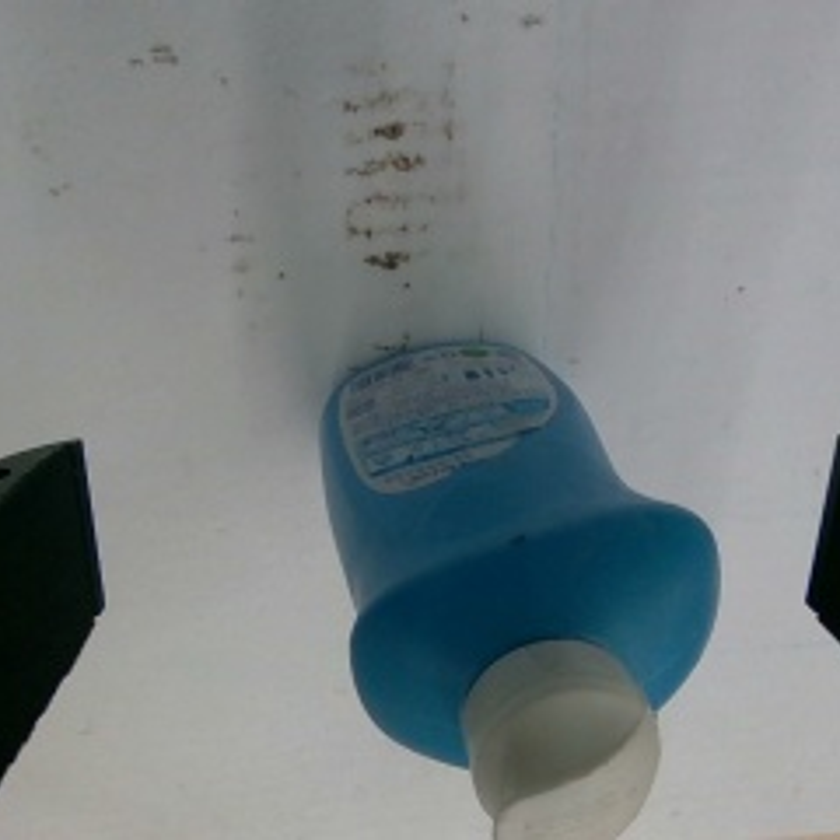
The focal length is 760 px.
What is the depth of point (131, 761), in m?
0.353
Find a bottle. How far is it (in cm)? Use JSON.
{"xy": [533, 579], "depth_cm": 14.5}
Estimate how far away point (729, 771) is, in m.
0.387
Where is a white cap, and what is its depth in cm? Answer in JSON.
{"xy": [558, 715], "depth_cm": 12.2}
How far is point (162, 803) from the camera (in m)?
0.363
